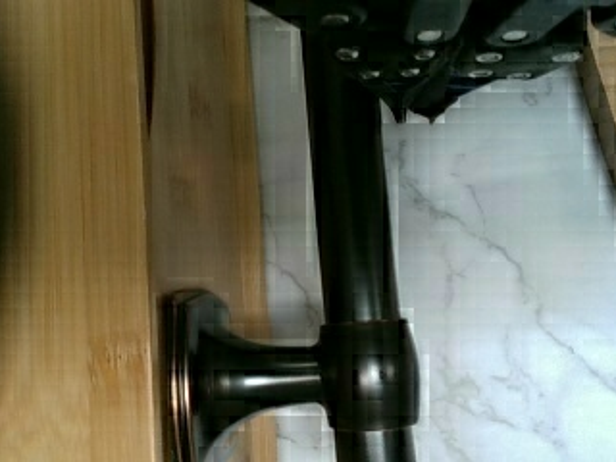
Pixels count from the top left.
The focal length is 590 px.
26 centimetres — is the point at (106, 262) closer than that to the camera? yes
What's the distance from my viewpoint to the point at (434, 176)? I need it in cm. 22.7 centimetres
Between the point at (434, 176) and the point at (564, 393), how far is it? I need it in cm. 9.0 centimetres
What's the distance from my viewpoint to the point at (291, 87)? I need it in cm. 24.0 centimetres
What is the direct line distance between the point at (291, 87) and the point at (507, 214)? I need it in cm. 9.7 centimetres
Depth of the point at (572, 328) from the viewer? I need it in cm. 21.4 centimetres
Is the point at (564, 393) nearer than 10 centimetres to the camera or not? no
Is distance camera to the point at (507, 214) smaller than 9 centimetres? no
